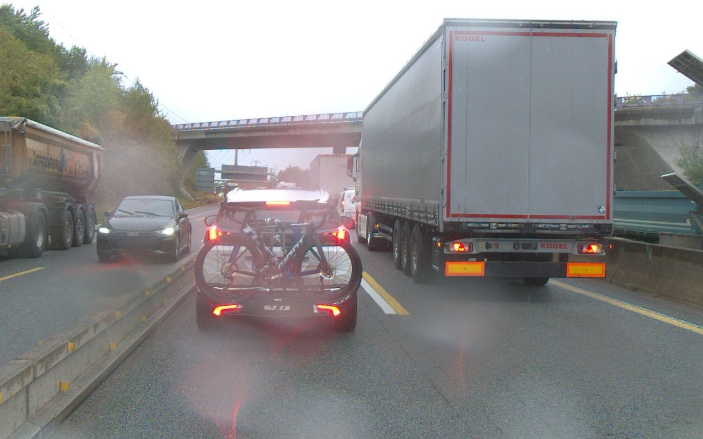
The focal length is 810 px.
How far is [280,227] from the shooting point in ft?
26.3

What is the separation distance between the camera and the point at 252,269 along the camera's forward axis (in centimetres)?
812

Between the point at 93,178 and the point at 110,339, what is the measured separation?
18.1 metres

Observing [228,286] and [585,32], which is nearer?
[228,286]

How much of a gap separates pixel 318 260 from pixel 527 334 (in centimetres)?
258

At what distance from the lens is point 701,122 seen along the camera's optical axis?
1146 cm

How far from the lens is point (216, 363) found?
7.66 meters

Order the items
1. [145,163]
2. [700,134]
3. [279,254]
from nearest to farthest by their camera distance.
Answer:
[279,254] → [700,134] → [145,163]

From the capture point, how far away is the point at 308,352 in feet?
25.5

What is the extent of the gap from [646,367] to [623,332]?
2.10m

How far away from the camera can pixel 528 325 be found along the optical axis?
9.86 meters

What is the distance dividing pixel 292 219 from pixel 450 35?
4873mm

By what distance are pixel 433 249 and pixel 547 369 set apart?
459 centimetres

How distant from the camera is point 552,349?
8389mm

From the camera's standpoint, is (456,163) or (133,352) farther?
(456,163)

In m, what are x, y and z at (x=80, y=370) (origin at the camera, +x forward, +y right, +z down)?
(5.79, -1.97, 1.05)

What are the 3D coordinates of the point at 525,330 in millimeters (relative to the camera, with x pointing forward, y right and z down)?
(9452, 2010, 1215)

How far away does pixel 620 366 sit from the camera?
25.0ft

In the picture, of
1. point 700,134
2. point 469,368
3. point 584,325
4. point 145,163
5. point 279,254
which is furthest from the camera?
point 145,163

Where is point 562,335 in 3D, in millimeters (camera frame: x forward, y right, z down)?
(9189, 2355, 1232)

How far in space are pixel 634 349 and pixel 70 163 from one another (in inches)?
653

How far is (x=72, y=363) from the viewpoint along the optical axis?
5.62 m

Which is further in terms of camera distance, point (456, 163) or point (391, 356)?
point (456, 163)
